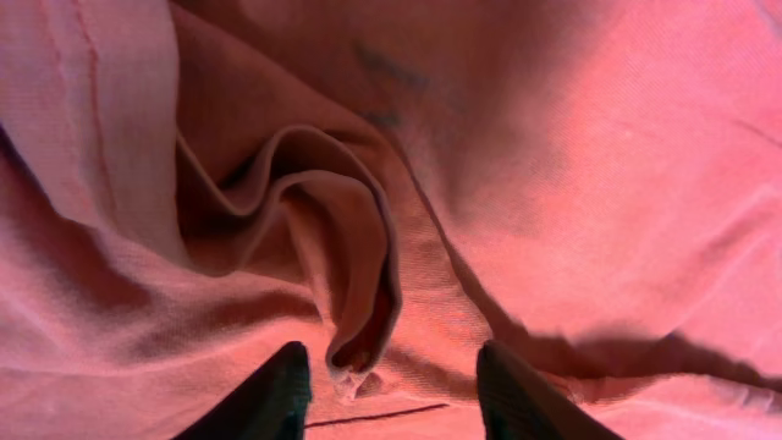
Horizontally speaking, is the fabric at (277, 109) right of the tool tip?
no
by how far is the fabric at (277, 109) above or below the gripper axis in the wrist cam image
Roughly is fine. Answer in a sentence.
Measured in the wrist cam image, the fabric at (277, 109)'s vertical distance from the end effector's aim line is 5 cm up.
